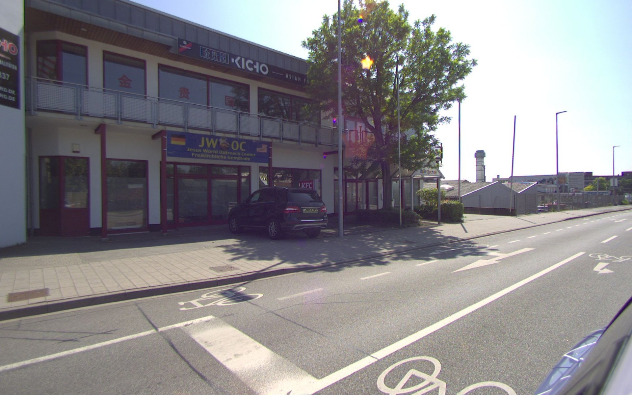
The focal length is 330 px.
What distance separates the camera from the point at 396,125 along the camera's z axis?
16907 millimetres

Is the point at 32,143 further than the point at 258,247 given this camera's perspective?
Yes

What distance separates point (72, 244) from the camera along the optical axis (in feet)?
32.6

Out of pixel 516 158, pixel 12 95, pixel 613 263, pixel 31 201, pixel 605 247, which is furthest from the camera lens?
pixel 516 158

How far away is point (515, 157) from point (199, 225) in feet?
74.5

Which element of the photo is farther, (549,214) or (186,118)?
(549,214)

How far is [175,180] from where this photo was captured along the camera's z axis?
46.3 ft

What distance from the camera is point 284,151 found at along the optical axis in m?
17.8

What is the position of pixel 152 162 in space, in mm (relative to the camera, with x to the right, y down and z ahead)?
(-6608, -1233, 13534)

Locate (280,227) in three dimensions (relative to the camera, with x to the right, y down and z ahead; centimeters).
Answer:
(-102, 108, 1076)

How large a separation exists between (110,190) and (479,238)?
14426mm

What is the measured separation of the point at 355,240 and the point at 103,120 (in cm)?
936

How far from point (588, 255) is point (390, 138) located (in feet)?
39.1

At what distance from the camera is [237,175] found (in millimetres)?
16035

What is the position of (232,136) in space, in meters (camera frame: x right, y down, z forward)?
(-3.41, -2.36, 14.06)

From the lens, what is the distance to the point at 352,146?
1849 centimetres

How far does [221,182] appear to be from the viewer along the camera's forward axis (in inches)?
612

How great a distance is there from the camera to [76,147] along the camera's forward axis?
466 inches

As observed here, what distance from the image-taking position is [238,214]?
12841 millimetres

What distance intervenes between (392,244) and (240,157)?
751 cm

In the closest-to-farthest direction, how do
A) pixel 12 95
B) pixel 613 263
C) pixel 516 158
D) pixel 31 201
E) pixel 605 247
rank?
pixel 613 263 → pixel 12 95 → pixel 605 247 → pixel 31 201 → pixel 516 158

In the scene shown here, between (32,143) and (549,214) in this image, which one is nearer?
(32,143)

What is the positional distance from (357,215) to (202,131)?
30.3 feet
